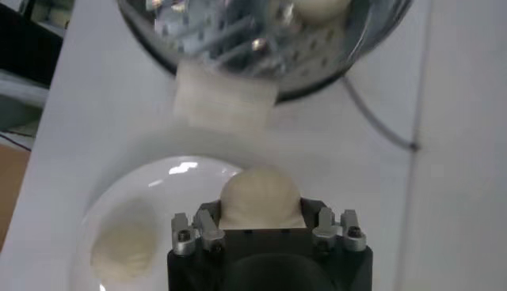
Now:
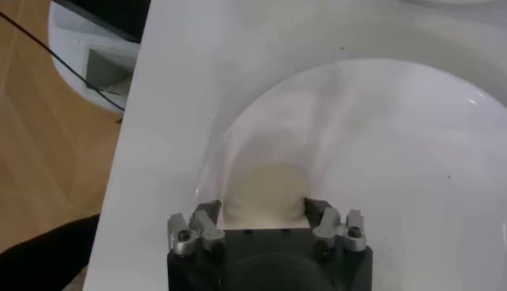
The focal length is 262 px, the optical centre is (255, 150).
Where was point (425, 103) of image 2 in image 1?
[222, 181]
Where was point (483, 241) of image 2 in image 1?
hidden
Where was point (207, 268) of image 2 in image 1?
on the gripper
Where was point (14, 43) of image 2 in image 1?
out of view
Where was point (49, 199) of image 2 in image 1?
out of view
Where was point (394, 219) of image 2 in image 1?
hidden
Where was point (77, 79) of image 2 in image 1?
out of view
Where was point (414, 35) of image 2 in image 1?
[221, 137]
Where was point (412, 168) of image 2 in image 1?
hidden
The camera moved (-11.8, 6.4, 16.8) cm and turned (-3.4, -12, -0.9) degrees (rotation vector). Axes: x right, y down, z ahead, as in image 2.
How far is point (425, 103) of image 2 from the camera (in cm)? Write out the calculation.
Match in image 1: (222, 181)
Lens distortion: small
With the camera's turn undone = (222, 181) rotated by (3.4, 12, 0.9) degrees = (277, 165)
Parallax in x = 277 - 425 = -148 px
Pixels from centre = 277 - 255 = 22 px
Depth = (focal length × move right - pixels from centre × move ahead) / parallax = (262 × (-11.8) - 22 × 16.8) / (-148) = (-3091.6 - 369.6) / (-148) = -3461.2 / (-148) = 23.4 cm
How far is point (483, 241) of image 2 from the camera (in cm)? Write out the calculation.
Match in image 1: hidden, so can't triangulate
Estimated depth ≈ 23.1 cm
